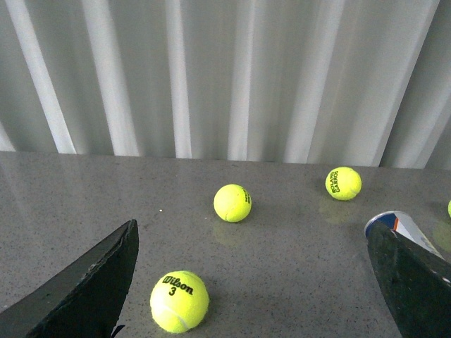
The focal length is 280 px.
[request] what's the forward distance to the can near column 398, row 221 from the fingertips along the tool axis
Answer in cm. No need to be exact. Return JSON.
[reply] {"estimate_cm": 23}
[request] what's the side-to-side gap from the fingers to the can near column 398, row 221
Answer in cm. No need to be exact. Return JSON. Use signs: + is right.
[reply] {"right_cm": 23}
